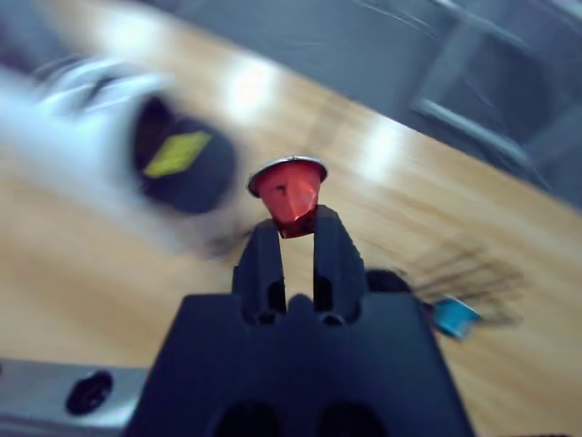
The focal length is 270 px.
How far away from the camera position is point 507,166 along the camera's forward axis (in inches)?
64.01

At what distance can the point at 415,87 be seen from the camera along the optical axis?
176.0 cm

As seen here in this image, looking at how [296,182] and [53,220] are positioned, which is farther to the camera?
[53,220]

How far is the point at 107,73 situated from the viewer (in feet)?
0.60

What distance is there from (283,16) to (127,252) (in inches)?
81.04

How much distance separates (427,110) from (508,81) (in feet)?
3.17

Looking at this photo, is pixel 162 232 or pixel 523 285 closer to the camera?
pixel 162 232

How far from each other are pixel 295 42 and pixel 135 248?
184.4 centimetres

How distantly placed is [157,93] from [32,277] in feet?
0.96

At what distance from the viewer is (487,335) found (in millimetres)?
402

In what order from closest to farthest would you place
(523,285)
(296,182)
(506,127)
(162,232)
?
(296,182), (162,232), (523,285), (506,127)

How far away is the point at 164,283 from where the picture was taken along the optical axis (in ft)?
1.13

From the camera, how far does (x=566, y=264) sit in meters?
0.47

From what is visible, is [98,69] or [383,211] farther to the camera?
[383,211]

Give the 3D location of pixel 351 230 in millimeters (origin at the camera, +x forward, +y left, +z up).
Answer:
(424, -83, 1)

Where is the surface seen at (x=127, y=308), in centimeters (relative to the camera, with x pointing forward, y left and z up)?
(32.6, 20.7, -9.3)

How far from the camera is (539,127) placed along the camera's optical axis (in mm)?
1860

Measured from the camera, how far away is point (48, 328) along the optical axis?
0.991ft

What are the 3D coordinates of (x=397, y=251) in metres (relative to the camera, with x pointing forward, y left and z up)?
(0.425, -0.156, -0.032)

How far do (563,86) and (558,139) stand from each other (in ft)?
4.08

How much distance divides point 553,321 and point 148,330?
60.5 cm

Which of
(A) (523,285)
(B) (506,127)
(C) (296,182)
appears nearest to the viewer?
(C) (296,182)

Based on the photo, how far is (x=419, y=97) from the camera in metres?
1.70
